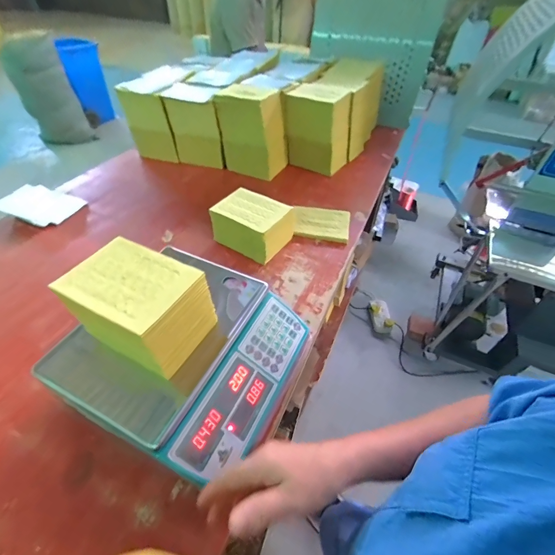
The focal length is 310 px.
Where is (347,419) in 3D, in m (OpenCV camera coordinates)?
(0.316, 0.640, 1.384)

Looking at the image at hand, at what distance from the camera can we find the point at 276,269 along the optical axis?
0.706 m

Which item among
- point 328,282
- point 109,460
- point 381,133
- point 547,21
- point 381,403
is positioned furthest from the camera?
point 381,403

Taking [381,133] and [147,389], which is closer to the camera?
[147,389]

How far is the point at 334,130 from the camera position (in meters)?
1.038

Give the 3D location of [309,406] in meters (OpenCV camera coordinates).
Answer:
(0.142, 0.582, 1.386)

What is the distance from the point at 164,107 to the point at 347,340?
4.108ft

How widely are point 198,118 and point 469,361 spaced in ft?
4.555

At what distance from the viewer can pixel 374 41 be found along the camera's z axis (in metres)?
1.100

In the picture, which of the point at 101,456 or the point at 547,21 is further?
the point at 547,21

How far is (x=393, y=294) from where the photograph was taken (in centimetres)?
195.5

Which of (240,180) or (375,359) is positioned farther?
(375,359)

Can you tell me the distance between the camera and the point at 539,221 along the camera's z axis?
51.03 inches

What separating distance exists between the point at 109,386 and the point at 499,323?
1.952 metres

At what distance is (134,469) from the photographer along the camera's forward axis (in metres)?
0.434

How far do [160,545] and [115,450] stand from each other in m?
0.136

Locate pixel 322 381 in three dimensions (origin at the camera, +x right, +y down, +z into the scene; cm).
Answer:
(20.9, 48.5, 144.1)

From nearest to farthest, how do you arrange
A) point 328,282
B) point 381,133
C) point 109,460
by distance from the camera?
point 109,460 < point 328,282 < point 381,133

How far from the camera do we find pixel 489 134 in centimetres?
133.2

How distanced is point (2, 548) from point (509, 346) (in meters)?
1.507

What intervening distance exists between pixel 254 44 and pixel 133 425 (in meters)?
1.691

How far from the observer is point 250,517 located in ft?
0.860

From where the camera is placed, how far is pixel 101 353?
17.65 inches
